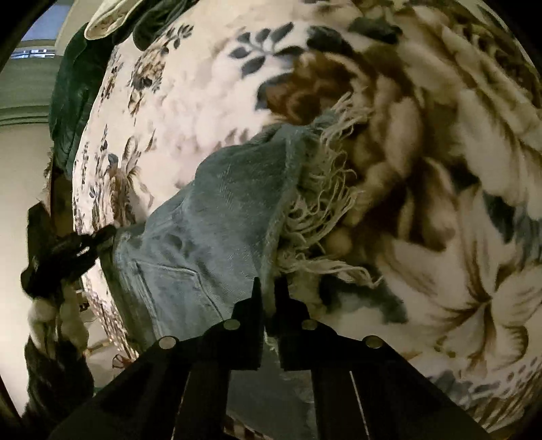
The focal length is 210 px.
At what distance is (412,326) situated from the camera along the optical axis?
0.12m

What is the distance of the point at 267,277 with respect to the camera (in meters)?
0.10

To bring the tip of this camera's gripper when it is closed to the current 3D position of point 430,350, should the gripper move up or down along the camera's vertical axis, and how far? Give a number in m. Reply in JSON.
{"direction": "down", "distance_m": 0.063}

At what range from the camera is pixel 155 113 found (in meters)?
0.24

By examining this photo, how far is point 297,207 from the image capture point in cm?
12.2

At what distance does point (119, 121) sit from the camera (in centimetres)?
31.7

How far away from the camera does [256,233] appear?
12.8 centimetres

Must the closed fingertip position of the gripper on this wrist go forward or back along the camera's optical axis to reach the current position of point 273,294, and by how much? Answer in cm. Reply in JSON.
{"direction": "back", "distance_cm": 3.1}

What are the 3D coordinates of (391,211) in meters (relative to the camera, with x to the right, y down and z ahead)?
(0.081, -0.012, 0.122)

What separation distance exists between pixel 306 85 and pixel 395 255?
145 millimetres

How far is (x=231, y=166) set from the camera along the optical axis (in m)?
0.12

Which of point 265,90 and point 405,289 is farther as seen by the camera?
point 265,90

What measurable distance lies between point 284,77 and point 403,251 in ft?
0.55

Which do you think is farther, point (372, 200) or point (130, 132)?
point (130, 132)

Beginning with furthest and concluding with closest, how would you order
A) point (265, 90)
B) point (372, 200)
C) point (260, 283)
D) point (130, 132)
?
point (130, 132), point (265, 90), point (372, 200), point (260, 283)

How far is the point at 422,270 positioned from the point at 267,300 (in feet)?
0.36

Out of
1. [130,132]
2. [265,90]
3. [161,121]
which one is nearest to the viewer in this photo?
[265,90]

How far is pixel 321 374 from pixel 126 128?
0.45m

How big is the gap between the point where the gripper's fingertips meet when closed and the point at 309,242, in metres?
0.04

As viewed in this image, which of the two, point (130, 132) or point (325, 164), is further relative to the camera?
point (130, 132)

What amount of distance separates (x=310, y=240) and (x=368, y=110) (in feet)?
0.34

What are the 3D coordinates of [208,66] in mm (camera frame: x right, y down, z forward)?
(-72, -189, 180)

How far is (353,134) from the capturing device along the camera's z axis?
0.416ft

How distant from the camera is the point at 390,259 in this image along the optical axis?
0.12 meters

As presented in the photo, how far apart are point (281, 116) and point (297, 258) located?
0.11 m

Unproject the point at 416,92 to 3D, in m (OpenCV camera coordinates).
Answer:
(0.107, -0.100, 0.099)

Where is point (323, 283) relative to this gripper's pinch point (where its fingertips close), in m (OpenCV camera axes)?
(0.039, 0.005, 0.021)
